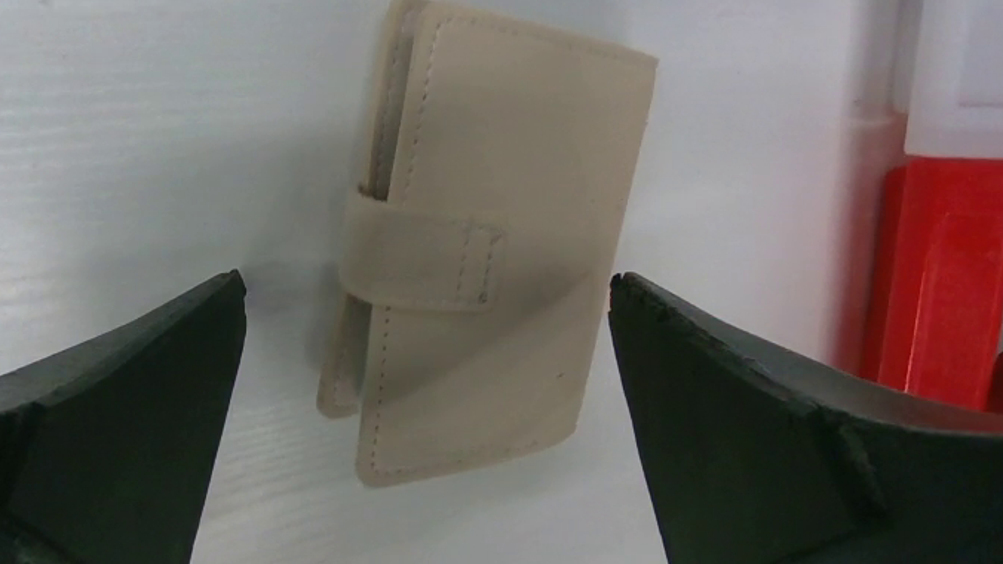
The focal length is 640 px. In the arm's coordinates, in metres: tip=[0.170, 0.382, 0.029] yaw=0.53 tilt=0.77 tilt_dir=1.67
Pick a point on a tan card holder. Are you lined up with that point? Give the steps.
Tan card holder: at (481, 242)
Going straight down, the gripper lands at: (424, 285)
Error right in the image ≈ 0.008 m
Error up in the image ≈ 0.012 m
Image right, in the arm's axes = (cos(yaw), sin(yaw)) = (cos(0.53), sin(0.53)) = (0.863, 0.506)
Image up, in the arm's axes = (-sin(yaw), cos(yaw)) = (-0.506, 0.863)
Move = error right · image right + error up · image up = 0.008 · (0.863, 0.506) + 0.012 · (-0.506, 0.863) = (0.001, 0.014) m
Target = tip + move = (0.170, 0.382) + (0.001, 0.014) = (0.171, 0.396) m
Distance to move = √(0.001² + 0.014²) = 0.014 m
Lined up (within 0.02 m)? 0.014 < 0.02, so yes
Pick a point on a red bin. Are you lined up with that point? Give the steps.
Red bin: at (948, 285)
Going straight down, the gripper lands at: (424, 285)
Error right in the image ≈ 0.166 m
Error up in the image ≈ -0.015 m
Image right, in the arm's axes = (cos(yaw), sin(yaw)) = (cos(0.53), sin(0.53)) = (0.863, 0.506)
Image up, in the arm's axes = (-sin(yaw), cos(yaw)) = (-0.506, 0.863)
Move = error right · image right + error up · image up = 0.166 · (0.863, 0.506) + (-0.015) · (-0.506, 0.863) = (0.151, 0.071) m
Target = tip + move = (0.170, 0.382) + (0.151, 0.071) = (0.321, 0.453) m
Distance to move = √(0.151² + 0.071²) = 0.167 m
Lined up (within 0.02 m)? 0.167 ≥ 0.02, so no
